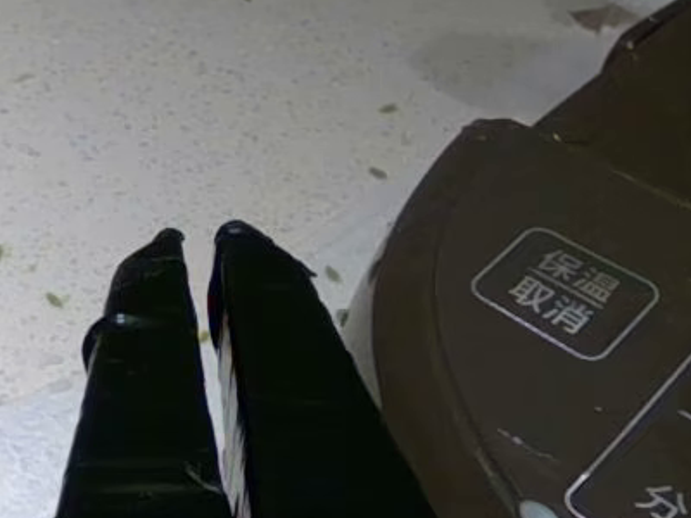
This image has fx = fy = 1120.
Measured from the camera, the dark brown rice cooker seen at <660, 467> is 14.9 cm away.
Pixel <551, 68> sits 56.8 cm from the camera.
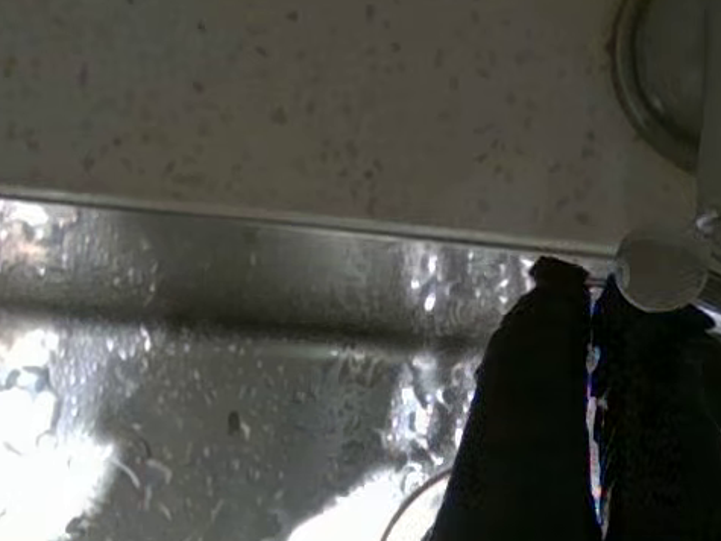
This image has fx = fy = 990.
Measured from the camera, pixel <460, 225> is 22.9 cm away.
Pixel <179, 128> sits 22.8 cm from the camera.
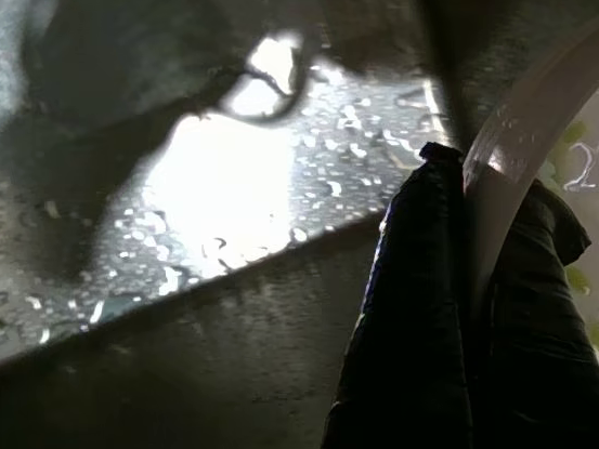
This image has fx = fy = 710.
Measured from the camera, pixel <236, 53> is 40.3 cm away.
Pixel <212, 251> sits 43.7 cm from the camera.
